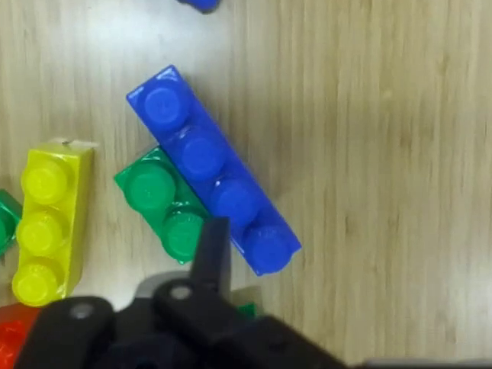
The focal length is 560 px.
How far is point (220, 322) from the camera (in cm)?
10.3
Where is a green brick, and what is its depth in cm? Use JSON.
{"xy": [158, 191], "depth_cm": 28.8}
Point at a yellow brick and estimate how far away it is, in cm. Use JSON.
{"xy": [52, 220], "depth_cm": 32.5}
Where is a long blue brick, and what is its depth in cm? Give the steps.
Position in the image: (211, 161)
Endpoints: (149, 80), (283, 267)
Apparent size = sqrt((283 - 149)^2 + (267 - 80)^2) = 230 px
True size: about 12.0 cm
Distance from the camera = focal length * true size / apparent size = 560 * 12.0 / 230 = 29.2 cm
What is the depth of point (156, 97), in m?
0.28
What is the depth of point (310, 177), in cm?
39.5
